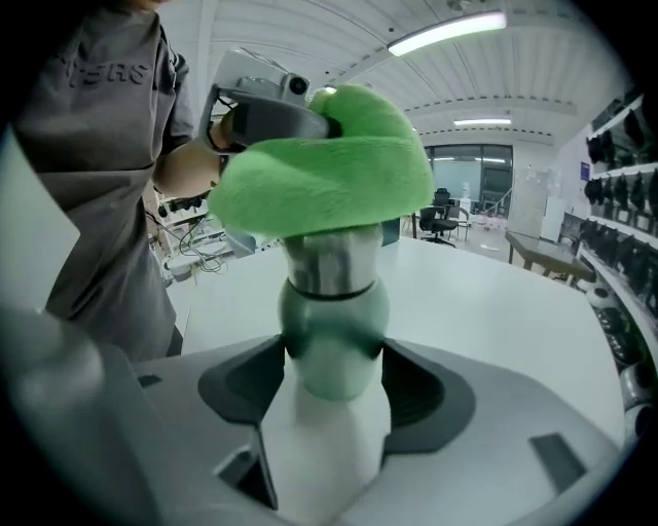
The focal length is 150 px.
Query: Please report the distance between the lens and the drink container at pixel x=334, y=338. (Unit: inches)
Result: About 2.2 in.
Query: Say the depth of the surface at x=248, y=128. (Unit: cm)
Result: Roughly 6.8 cm.
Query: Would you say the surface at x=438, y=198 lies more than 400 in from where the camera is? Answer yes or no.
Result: no
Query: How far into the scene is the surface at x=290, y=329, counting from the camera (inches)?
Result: Looks like 2.4 in.
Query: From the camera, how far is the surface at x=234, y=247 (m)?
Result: Around 0.813 m.
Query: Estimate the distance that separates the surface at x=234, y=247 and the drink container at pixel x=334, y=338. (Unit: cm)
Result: My estimate is 96.0 cm.
